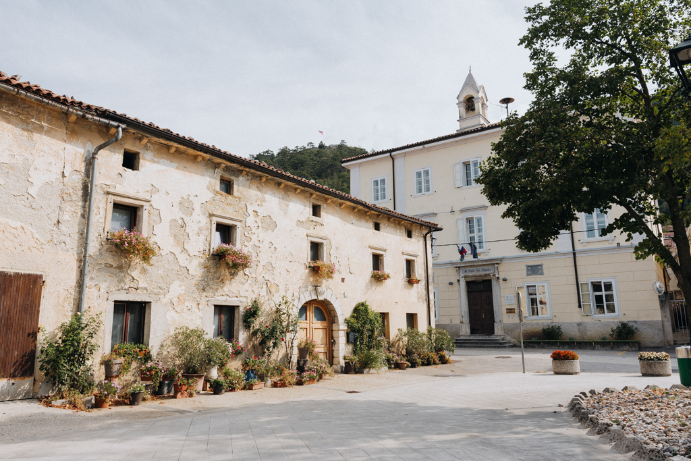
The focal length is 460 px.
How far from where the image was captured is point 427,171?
27.6 m

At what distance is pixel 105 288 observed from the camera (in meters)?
9.41

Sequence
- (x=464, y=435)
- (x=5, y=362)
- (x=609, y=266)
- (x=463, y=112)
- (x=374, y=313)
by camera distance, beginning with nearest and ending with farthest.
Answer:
(x=464, y=435) < (x=5, y=362) < (x=374, y=313) < (x=609, y=266) < (x=463, y=112)

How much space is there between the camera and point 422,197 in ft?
90.4

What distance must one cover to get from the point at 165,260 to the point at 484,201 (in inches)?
760

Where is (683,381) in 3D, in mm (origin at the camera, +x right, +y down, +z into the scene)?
(7362, 3295, 9953)

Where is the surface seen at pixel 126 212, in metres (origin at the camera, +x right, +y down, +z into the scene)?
(-4.92, -0.41, 10.27)

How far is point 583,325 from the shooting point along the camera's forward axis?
2227cm

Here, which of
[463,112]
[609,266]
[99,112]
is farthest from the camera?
[463,112]

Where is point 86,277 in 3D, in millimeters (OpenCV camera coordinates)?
(-5167, 927, 9094)

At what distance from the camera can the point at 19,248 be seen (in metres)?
8.32

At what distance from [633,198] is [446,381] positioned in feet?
22.9

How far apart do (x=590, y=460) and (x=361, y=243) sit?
484 inches

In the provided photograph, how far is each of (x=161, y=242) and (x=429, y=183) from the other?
64.1ft

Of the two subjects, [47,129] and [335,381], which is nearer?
[47,129]

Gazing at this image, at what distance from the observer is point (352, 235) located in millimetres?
16609

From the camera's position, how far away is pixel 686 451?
15.4 ft

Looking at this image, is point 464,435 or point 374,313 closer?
point 464,435

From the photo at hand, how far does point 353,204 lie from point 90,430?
11198 mm

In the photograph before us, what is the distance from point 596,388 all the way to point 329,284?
806cm

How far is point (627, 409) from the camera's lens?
7145 millimetres

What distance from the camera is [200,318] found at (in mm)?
11117

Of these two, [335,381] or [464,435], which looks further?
[335,381]
